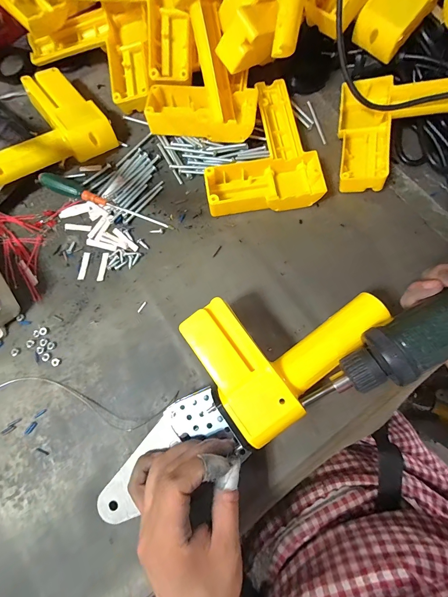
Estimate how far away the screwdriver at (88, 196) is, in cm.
30.2
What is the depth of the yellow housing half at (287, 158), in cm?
30.6
